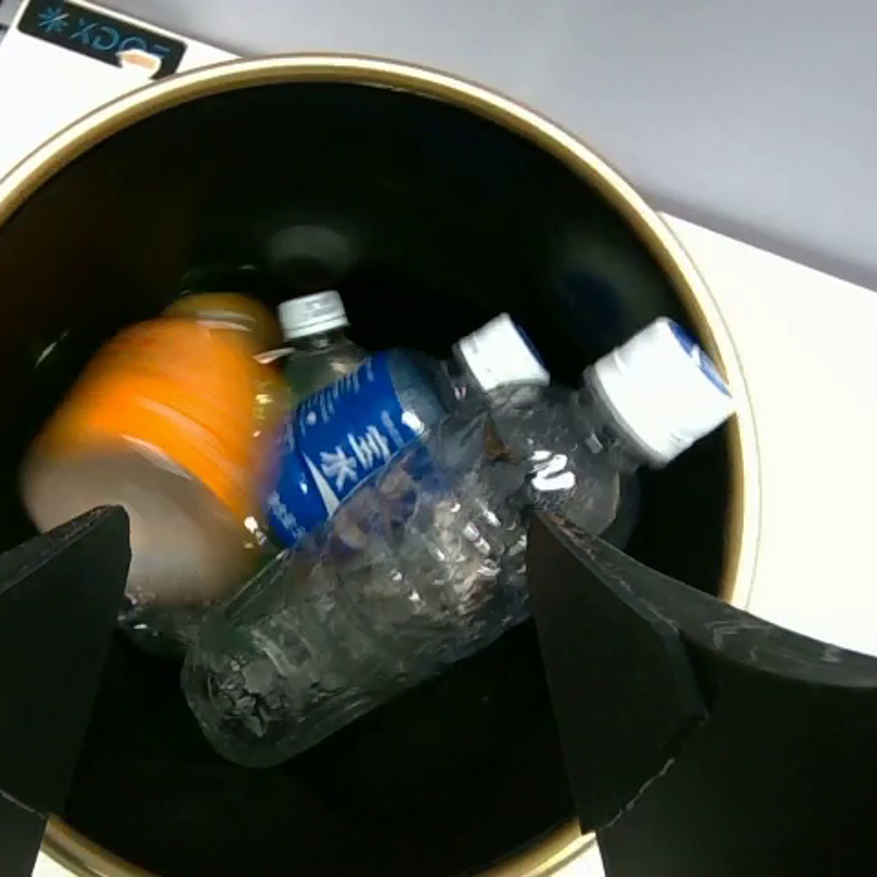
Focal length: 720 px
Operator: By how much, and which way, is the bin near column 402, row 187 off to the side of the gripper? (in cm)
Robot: Right: 2.2 centimetres
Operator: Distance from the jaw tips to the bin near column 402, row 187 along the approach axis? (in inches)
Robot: ~5.4 inches
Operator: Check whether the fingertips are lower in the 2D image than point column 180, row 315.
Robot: Yes
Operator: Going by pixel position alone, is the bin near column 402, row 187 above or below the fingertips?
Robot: Above
